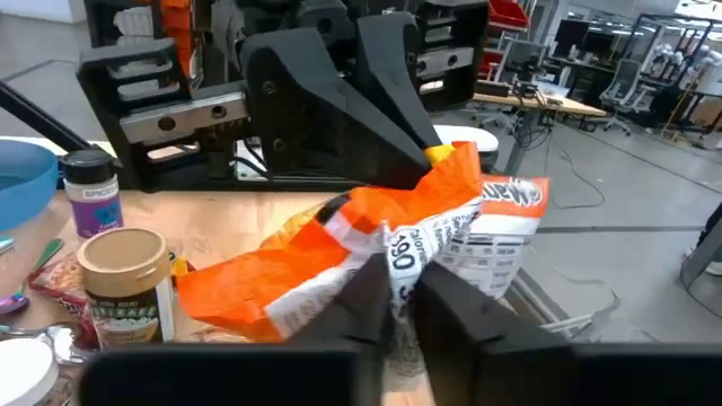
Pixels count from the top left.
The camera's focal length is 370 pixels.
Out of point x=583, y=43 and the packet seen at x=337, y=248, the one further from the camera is point x=583, y=43.
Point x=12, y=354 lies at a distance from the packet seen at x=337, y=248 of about 0.21 m.
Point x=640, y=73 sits 5.11 m from the camera.
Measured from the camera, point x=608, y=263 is 2.25 m away.
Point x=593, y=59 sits 5.07 m from the camera.
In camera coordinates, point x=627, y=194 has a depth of 3.33 m.
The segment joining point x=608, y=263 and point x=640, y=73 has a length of 4.34 m.
